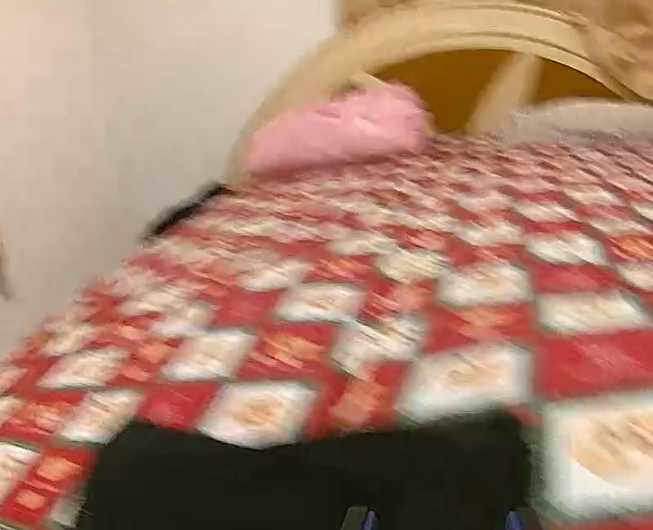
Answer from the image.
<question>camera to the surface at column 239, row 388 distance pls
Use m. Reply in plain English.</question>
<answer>The surface at column 239, row 388 lies at roughly 0.427 meters from the camera.</answer>
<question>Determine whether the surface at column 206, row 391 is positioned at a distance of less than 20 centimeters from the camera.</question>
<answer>No</answer>
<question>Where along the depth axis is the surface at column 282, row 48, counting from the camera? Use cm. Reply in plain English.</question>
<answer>The camera is separated from the surface at column 282, row 48 by 197.3 centimeters.</answer>
